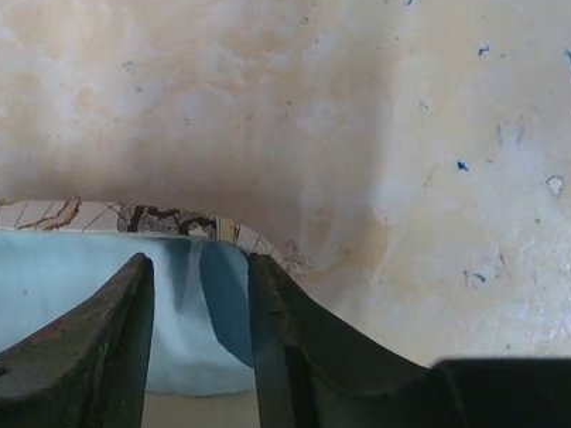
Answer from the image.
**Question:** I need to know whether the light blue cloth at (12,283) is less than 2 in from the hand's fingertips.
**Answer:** No.

